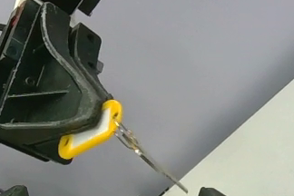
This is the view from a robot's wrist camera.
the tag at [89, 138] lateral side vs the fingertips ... Left.
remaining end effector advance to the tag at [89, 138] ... 1.4in.
